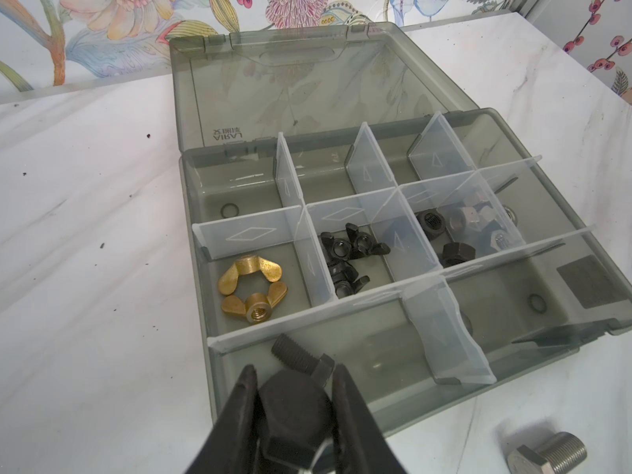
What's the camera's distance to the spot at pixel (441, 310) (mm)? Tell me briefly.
The depth is 178 mm.
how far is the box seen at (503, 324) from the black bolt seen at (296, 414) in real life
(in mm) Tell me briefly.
My estimate is 219 mm.
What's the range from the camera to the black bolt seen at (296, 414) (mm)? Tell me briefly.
71 mm, roughly.
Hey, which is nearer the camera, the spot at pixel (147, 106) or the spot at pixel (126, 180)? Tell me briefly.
The spot at pixel (126, 180) is closer.
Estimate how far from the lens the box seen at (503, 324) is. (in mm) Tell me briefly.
Close to 226 mm.
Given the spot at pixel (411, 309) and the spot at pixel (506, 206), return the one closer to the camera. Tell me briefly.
That's the spot at pixel (411, 309).
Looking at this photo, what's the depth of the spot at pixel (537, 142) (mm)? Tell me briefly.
Roughly 337 mm.
